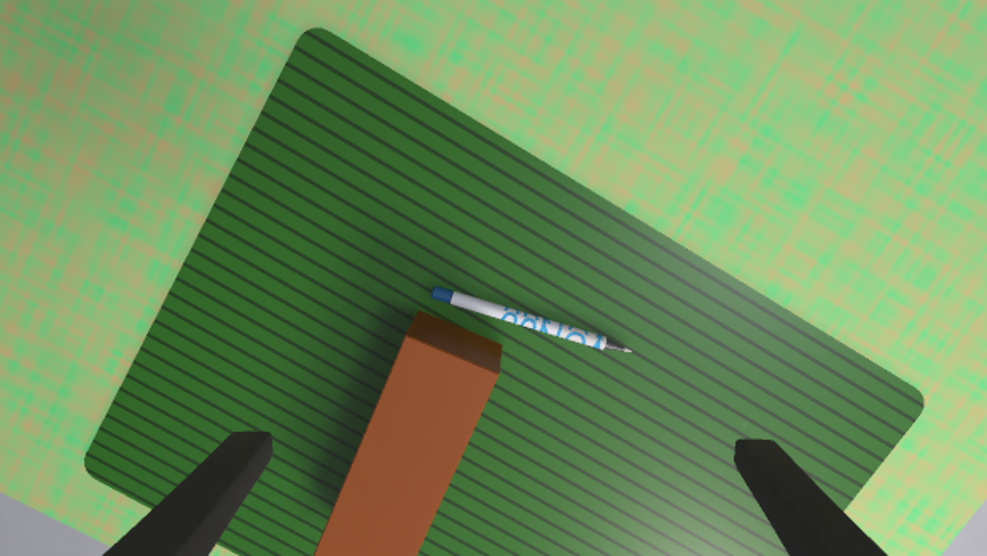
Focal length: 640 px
Query: pointing line of jaws within 0.04 m of the pen
Result: No.
Query: Sideways move to line up with the block, please.
Result: 0.048 m left.
Query: Looking at the image, how far left or right of the fingertips is the surface at (136, 246)?
Result: 0.198 m left.
